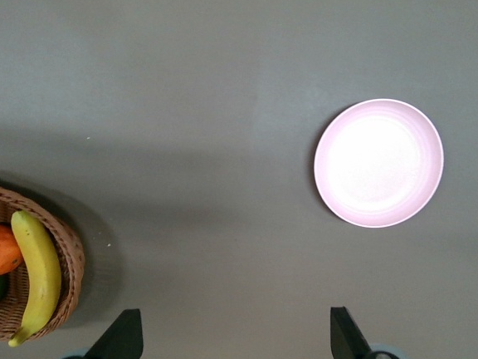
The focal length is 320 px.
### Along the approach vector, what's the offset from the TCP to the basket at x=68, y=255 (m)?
0.307

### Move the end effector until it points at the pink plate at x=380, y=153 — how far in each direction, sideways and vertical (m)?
right 0.206, up 0.088

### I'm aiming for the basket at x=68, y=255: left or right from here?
left

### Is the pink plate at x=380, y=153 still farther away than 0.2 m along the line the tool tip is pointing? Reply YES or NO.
YES

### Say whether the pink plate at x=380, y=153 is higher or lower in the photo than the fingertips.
higher

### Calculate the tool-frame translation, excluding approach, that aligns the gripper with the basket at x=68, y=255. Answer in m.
left 0.267, down 0.063

